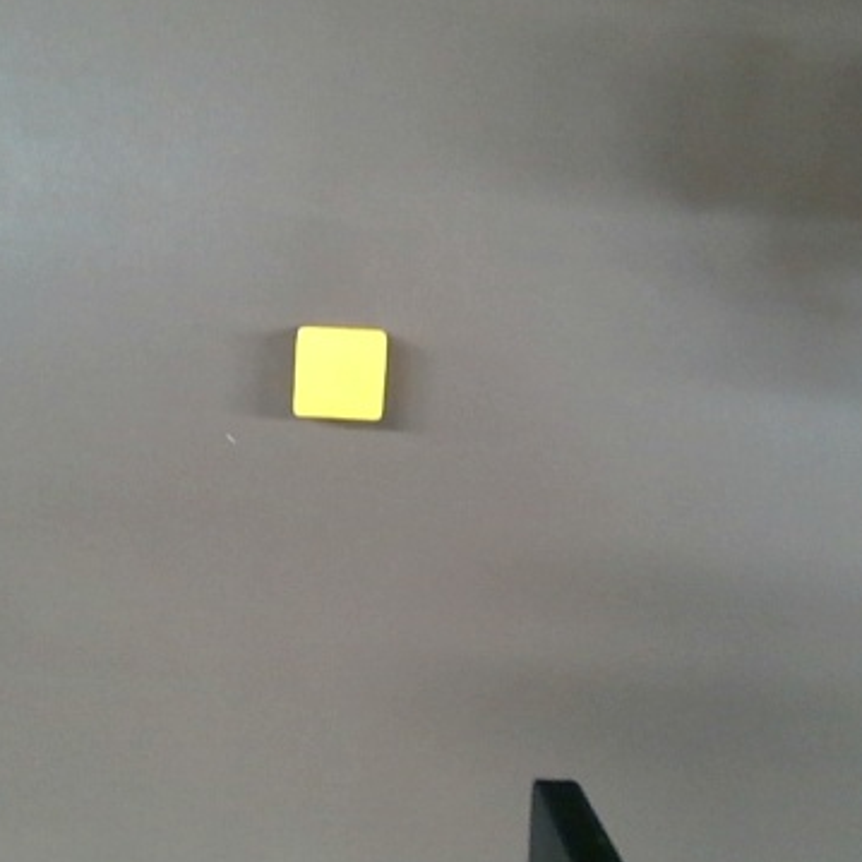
Find the gripper displacement, left-right and up-down in the camera view, that aligns it with the yellow block at (342, 370). Answer: Approximately 22 mm to the right and 70 mm up.
Would the gripper still be short of the yellow block at (342, 370) after advancing 800 mm in the direction it points? (yes/no) Answer: No.
